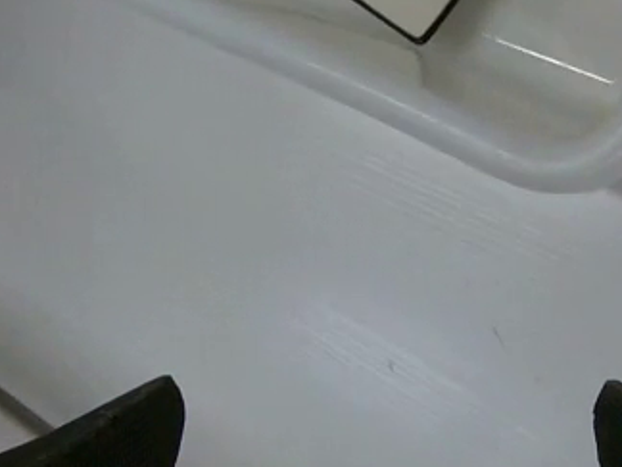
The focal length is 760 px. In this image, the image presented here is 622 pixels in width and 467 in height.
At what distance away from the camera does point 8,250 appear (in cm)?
64.1

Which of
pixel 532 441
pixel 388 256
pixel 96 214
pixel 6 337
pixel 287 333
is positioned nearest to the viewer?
pixel 532 441

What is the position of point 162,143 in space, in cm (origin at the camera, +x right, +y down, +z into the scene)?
(-9.9, -6.0, 53.9)

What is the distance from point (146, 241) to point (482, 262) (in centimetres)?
25.4

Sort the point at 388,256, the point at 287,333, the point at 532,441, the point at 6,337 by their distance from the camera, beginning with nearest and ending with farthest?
the point at 532,441
the point at 388,256
the point at 287,333
the point at 6,337

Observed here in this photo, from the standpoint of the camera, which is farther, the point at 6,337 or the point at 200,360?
the point at 6,337

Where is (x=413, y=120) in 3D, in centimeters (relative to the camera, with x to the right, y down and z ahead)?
(4.1, -4.4, 29.6)

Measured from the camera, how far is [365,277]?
455mm

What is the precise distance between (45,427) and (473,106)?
1.578 ft

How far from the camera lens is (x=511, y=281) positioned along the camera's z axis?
40.3 cm

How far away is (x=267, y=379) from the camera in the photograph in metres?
0.502

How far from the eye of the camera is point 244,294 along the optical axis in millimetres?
508

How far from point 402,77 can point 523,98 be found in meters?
0.108

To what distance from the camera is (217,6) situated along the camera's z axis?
35.5cm

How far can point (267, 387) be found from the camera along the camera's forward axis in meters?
0.502

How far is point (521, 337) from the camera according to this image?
1.317 ft

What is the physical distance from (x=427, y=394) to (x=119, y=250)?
0.258 m

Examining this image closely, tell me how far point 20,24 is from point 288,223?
0.282 meters

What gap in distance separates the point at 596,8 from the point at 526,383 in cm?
19.8

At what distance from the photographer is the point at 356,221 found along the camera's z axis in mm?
457

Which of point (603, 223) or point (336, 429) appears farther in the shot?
point (336, 429)

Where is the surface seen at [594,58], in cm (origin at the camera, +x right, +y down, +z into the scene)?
(14.1, -8.8, 36.8)

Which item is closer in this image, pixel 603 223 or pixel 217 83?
pixel 603 223
